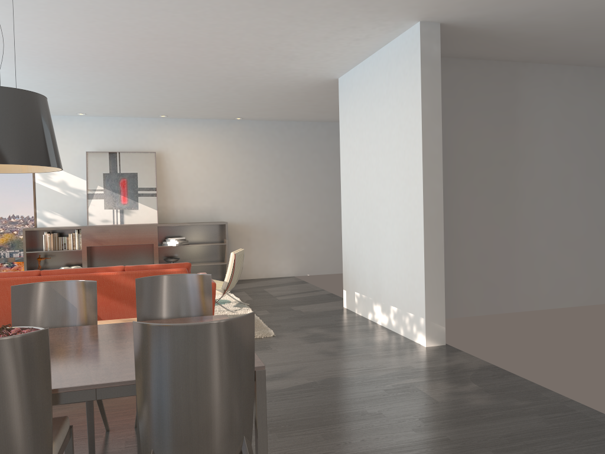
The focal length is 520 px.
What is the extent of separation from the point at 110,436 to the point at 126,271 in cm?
222

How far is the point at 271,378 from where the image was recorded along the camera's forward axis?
4272 mm

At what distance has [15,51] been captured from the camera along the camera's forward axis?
5.64m

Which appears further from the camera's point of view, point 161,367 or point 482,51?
point 482,51

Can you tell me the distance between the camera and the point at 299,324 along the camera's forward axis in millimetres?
6222

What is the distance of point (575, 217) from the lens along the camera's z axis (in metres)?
6.87

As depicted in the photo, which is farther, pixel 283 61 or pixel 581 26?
pixel 283 61

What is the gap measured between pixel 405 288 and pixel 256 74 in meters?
3.42

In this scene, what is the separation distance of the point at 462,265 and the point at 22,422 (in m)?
5.42

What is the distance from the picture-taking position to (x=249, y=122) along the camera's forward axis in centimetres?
1036

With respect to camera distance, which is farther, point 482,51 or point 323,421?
point 482,51

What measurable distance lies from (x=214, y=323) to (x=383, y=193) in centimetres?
421

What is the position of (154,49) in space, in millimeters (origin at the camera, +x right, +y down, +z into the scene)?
(-1614, -1880, 5713)

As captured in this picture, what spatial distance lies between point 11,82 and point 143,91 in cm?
170

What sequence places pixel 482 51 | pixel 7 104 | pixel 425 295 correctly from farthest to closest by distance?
pixel 482 51
pixel 425 295
pixel 7 104

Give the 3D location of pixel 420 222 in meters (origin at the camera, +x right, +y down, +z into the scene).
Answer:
(1.16, 0.00, 5.14)

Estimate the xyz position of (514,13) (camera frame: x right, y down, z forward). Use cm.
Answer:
(198, -195, 489)

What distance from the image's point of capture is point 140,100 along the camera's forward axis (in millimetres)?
8256

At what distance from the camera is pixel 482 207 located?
6469mm

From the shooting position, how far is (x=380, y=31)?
5297 mm

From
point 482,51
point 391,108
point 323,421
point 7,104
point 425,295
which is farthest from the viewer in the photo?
point 482,51

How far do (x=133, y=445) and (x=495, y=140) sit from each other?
17.5 feet

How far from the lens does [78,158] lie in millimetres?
9497
